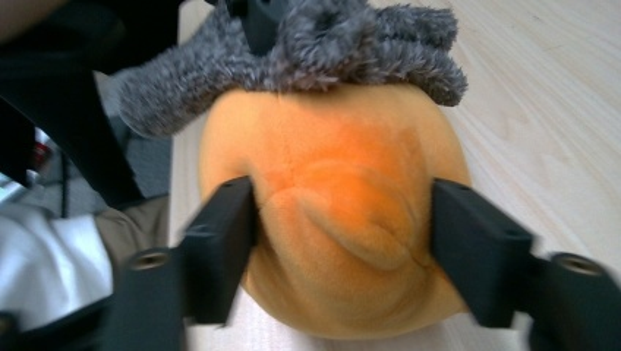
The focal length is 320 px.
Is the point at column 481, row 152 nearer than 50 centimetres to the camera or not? yes
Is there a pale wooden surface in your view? Yes, there is a pale wooden surface in view.
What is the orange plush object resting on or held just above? A light wooden surface.
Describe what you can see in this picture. A soft orange plush object with fuzzy grey material on top sits between two black gripper fingers over a light wooden surface.
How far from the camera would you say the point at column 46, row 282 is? The point at column 46, row 282 sits about 24.4 centimetres away.
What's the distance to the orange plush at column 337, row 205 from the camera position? Its depth is about 7.7 centimetres.
